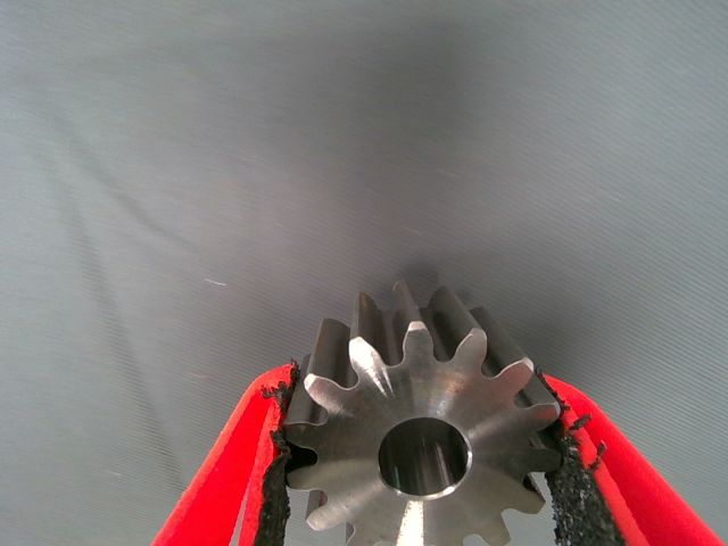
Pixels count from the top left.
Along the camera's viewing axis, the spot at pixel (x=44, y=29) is 9.7 centimetres out.
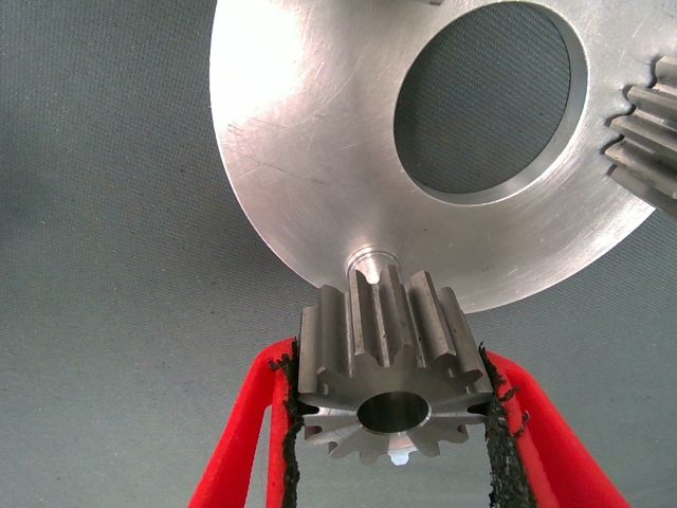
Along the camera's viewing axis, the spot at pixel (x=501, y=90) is 11.1 centimetres out.
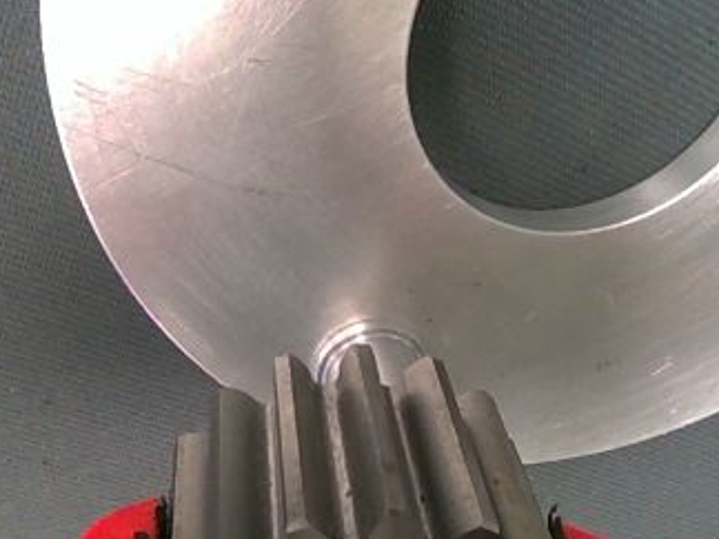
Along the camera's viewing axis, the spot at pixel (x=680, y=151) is 13.3 centimetres out.
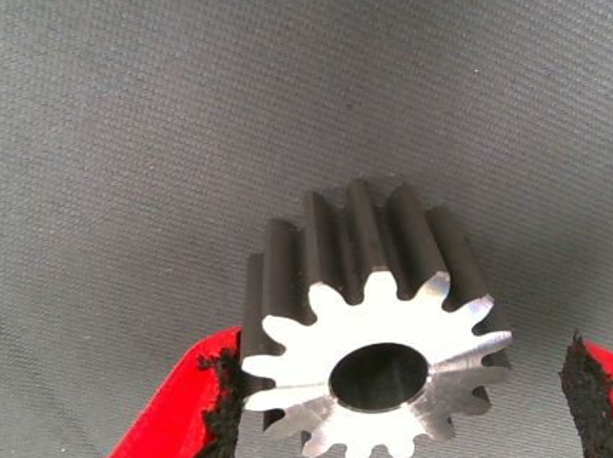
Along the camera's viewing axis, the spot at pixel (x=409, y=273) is 7.9 centimetres out.
